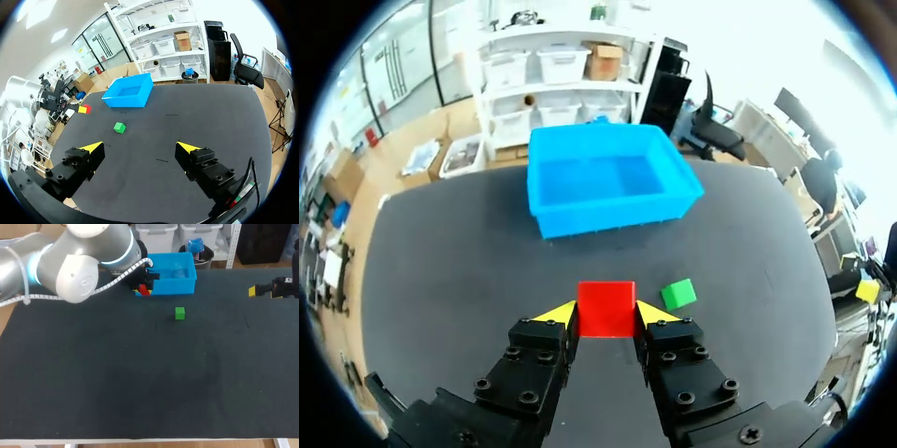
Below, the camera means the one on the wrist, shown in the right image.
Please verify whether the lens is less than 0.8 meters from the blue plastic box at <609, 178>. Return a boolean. True
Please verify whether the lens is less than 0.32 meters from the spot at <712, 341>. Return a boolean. True
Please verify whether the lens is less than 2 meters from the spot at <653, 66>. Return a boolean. True
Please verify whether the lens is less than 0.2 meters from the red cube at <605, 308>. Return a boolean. True
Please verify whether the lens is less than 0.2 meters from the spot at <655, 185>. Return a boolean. False
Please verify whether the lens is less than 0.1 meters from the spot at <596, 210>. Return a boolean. False
